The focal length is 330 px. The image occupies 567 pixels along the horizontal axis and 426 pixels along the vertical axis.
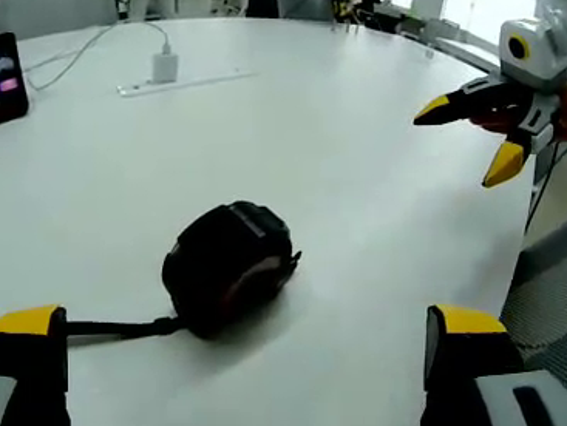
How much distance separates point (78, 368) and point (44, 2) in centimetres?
111.1

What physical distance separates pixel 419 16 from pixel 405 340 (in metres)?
5.748

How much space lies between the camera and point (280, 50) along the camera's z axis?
0.836m

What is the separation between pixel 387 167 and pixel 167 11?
2.540 meters

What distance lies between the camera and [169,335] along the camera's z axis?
21.0 cm

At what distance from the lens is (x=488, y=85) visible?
10.70 inches

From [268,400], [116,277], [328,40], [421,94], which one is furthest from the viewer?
[328,40]

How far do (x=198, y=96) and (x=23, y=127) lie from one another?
290 mm

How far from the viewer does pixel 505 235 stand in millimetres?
371

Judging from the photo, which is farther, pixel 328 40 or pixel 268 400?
pixel 328 40

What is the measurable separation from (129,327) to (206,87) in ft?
1.509

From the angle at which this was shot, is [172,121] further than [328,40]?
No

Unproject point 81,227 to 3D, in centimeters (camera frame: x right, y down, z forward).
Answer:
(-18.2, 2.0, 25.7)

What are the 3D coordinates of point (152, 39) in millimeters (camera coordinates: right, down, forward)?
(-355, -464, 742)

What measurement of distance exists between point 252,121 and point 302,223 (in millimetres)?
214

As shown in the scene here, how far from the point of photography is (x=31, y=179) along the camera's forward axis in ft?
0.919

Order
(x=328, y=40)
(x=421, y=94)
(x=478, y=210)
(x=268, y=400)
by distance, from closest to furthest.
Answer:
(x=268, y=400)
(x=478, y=210)
(x=421, y=94)
(x=328, y=40)

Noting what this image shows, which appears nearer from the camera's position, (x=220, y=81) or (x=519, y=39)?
(x=519, y=39)

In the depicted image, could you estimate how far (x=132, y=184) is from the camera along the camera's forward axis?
1.037ft

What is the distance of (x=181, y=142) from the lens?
1.285ft

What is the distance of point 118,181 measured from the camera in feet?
1.031

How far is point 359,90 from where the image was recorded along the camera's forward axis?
68.0cm

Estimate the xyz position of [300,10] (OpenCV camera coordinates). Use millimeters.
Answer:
(101, -992, 1386)
